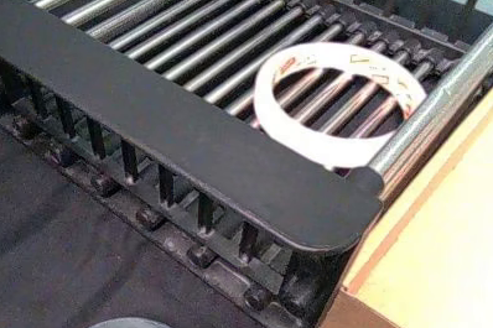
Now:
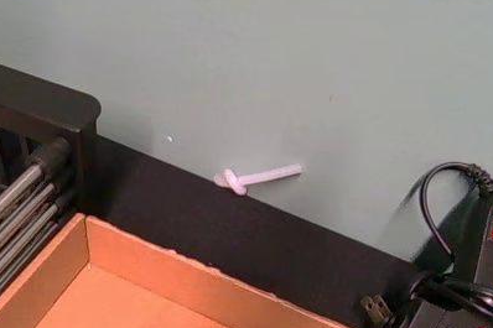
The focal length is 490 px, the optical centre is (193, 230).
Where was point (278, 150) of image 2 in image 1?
out of view
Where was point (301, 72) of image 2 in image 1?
out of view
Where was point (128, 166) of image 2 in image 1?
out of view
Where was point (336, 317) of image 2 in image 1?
out of view
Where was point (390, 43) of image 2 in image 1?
out of view
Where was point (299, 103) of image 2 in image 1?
out of view
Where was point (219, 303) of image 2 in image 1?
out of view
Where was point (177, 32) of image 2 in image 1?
out of view
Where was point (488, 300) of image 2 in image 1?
out of view
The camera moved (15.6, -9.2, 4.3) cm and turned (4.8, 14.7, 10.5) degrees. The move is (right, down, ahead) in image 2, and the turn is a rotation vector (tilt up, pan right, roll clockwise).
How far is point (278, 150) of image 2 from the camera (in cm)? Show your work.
Match in image 1: out of view, so can't triangulate
Depth ≈ 32.1 cm
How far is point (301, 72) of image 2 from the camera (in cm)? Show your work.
Match in image 1: out of view, so can't triangulate
Depth ≈ 27.9 cm
